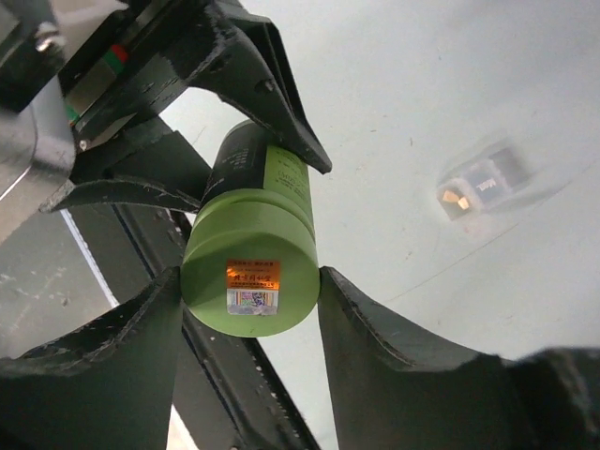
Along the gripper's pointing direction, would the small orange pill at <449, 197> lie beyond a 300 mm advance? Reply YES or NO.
NO
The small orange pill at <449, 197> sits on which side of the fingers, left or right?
Right
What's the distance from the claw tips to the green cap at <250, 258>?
21 mm
